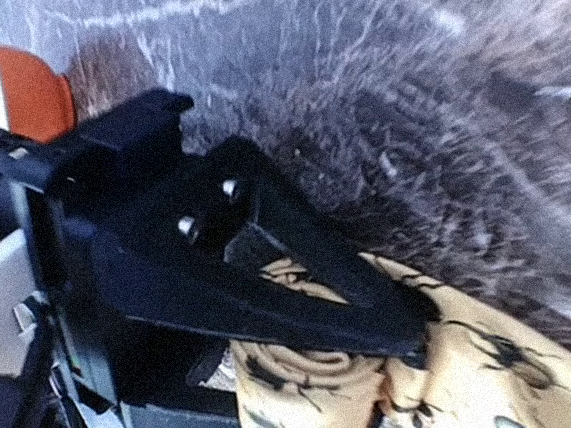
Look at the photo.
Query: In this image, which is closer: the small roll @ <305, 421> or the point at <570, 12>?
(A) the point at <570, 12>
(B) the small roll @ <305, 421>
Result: A
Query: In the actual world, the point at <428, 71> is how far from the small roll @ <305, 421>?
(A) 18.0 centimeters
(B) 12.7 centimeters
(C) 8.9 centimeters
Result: C
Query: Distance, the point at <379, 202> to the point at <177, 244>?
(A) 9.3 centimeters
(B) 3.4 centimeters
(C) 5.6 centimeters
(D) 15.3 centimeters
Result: C
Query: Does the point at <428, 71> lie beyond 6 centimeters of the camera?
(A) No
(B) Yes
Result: B
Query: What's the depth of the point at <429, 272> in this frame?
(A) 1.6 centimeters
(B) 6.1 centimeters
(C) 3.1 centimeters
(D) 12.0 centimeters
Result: D
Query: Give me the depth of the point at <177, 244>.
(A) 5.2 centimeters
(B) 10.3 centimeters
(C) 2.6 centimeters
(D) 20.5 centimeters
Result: B
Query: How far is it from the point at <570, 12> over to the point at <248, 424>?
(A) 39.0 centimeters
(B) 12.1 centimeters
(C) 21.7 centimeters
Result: B
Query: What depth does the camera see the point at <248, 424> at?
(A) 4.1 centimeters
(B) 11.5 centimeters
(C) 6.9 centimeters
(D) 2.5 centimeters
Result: B
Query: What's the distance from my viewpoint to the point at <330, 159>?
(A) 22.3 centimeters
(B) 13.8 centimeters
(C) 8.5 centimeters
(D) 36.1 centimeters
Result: B
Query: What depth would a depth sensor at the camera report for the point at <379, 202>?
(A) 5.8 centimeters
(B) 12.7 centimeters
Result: B
